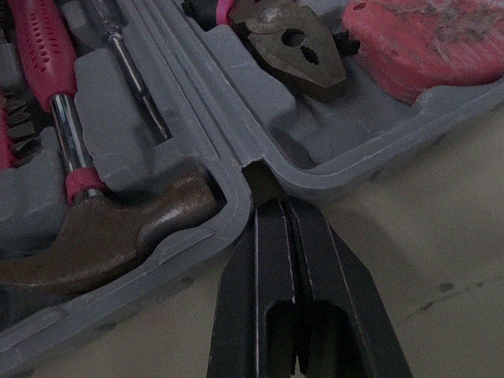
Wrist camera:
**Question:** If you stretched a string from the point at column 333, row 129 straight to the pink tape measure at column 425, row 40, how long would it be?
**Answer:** The straight-line distance between the point at column 333, row 129 and the pink tape measure at column 425, row 40 is 4.0 cm.

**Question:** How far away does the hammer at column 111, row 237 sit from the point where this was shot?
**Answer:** The hammer at column 111, row 237 lies at roughly 8.5 cm from the camera.

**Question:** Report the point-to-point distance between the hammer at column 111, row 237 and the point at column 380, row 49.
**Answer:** The segment joining the hammer at column 111, row 237 and the point at column 380, row 49 has a length of 10.2 cm.

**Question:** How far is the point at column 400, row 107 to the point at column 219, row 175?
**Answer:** The direct distance between the point at column 400, row 107 and the point at column 219, row 175 works out to 7.1 cm.

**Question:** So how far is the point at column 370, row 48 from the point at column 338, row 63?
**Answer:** The estimated distance from the point at column 338, row 63 to the point at column 370, row 48 is 1.4 cm.

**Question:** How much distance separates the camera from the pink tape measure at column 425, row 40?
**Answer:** Looking through the camera, the pink tape measure at column 425, row 40 is about 9.7 cm away.

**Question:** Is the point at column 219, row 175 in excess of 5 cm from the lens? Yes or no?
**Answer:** yes

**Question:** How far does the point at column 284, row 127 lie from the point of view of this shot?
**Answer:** Seen from the camera, the point at column 284, row 127 lies at a depth of 10.4 cm.

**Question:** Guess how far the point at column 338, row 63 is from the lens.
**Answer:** The distance between the camera and the point at column 338, row 63 comes out to 10.1 cm.

